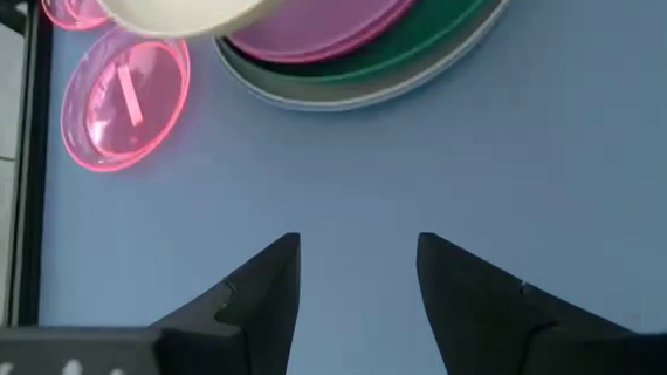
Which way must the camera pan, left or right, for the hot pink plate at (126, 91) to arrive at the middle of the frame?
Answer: left
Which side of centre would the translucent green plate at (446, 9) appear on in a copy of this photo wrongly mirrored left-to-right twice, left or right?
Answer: right
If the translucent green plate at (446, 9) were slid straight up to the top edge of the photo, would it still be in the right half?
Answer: yes
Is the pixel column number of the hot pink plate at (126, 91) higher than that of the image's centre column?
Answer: no
